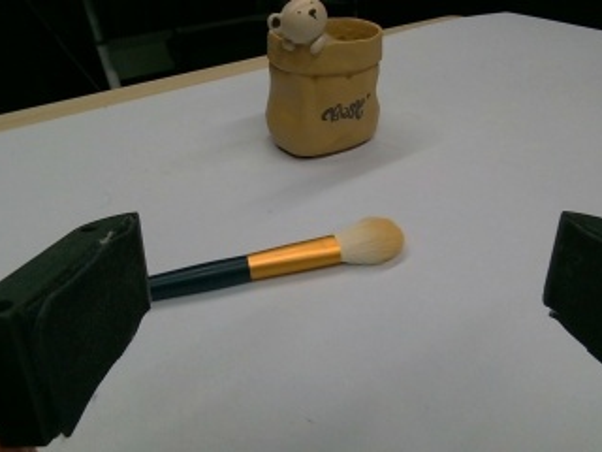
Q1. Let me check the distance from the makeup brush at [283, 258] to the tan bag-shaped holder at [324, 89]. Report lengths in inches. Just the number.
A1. 4.9

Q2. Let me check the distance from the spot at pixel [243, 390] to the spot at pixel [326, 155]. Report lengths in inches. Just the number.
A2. 7.1

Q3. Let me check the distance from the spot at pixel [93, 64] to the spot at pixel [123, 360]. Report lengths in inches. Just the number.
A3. 64.8

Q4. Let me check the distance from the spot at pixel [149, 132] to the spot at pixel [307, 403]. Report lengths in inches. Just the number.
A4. 10.1

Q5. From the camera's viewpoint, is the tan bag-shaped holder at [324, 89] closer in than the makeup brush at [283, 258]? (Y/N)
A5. N.

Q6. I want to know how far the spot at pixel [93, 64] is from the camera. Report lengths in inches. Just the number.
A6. 59.8

